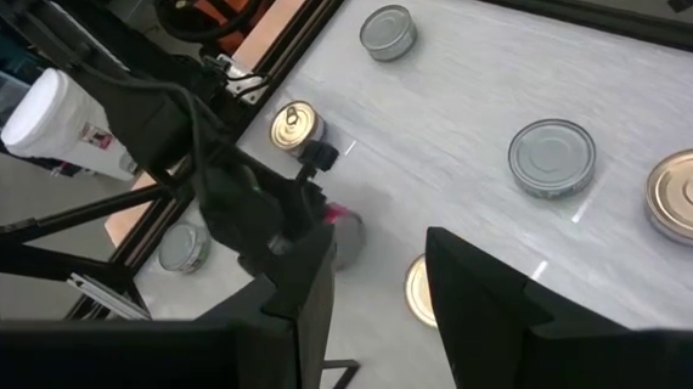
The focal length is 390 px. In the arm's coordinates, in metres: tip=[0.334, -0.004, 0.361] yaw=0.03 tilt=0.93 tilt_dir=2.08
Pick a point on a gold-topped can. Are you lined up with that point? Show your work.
Gold-topped can: pixel (689, 193)
Where the gripper would land if lowered straight down: (551, 321)
Offset right in the picture: about 0.136 m
Offset up in the picture: about 0.101 m
Picture right, in the arm's axes = (cos(yaw), sin(yaw)) = (cos(0.03), sin(0.03)) = (1.000, 0.030)
Picture up, in the arm's axes = (-sin(yaw), cos(yaw)) = (-0.030, 1.000)
Move = offset right * picture right + offset up * picture up = 0.136 * (1.000, 0.030) + 0.101 * (-0.030, 1.000) = (0.133, 0.105) m
Goal = tip + move = (0.334, -0.004) + (0.133, 0.105) = (0.467, 0.101) m
Length of the move = sqrt(0.133^2 + 0.105^2) = 0.169 m
Lined up (within 0.02 m)? 0.169 >= 0.02, so no
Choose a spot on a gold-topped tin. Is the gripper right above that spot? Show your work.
Gold-topped tin: pixel (416, 281)
Where the gripper would land if lowered straight down: (551, 321)
Offset right in the picture: about -0.121 m
Offset up in the picture: about 0.043 m
Picture right, in the arm's axes = (cos(yaw), sin(yaw)) = (cos(0.03), sin(0.03)) = (1.000, 0.030)
Picture up, in the arm's axes = (-sin(yaw), cos(yaw)) = (-0.030, 1.000)
Move = offset right * picture right + offset up * picture up = -0.121 * (1.000, 0.030) + 0.043 * (-0.030, 1.000) = (-0.122, 0.039) m
Goal = tip + move = (0.334, -0.004) + (-0.122, 0.039) = (0.212, 0.035) m
Length of the move = sqrt((-0.122)^2 + 0.039^2) = 0.128 m
Lined up (within 0.02 m)? 0.128 >= 0.02, so no
